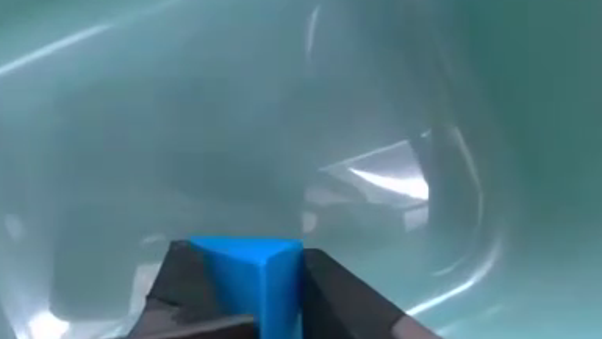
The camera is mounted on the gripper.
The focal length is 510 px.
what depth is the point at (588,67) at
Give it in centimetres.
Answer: 11.4 centimetres
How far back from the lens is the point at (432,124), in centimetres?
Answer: 15.1 centimetres
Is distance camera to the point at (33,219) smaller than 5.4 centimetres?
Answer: Nope
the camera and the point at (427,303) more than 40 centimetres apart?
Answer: Nope
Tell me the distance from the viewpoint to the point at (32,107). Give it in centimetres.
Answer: 13.4 centimetres
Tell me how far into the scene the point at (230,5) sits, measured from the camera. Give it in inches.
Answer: 5.6 inches
